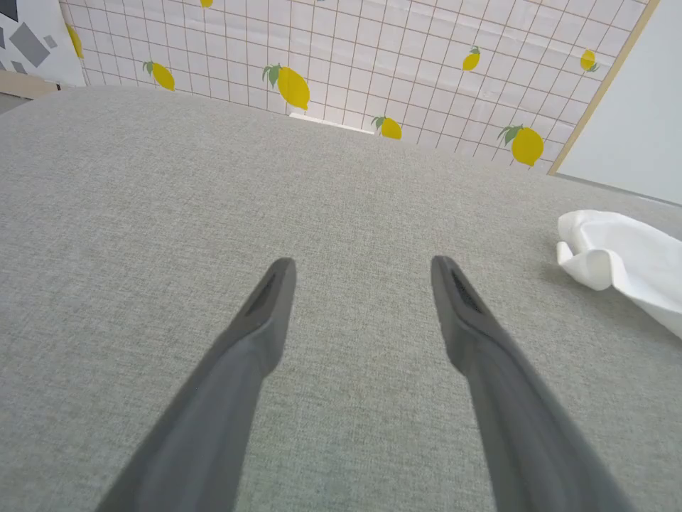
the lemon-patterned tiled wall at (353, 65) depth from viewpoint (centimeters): 77
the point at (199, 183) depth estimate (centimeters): 25
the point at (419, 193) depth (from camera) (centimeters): 29
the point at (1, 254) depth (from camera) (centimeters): 19
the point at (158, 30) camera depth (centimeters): 79
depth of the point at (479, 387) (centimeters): 7
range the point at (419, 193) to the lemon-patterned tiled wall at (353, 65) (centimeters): 62
